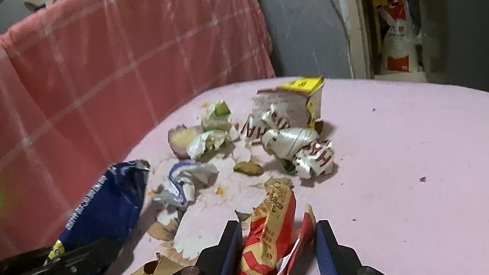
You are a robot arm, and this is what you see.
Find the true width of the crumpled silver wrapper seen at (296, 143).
About 2.3 cm.
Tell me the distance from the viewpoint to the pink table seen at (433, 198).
About 12.4 cm.
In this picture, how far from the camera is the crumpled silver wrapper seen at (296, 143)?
About 16.4 cm.
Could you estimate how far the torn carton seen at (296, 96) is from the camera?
About 18.3 cm.
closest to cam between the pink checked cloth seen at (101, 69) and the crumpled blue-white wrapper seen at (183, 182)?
The crumpled blue-white wrapper.
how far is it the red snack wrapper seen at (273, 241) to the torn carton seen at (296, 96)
About 12.4 cm.
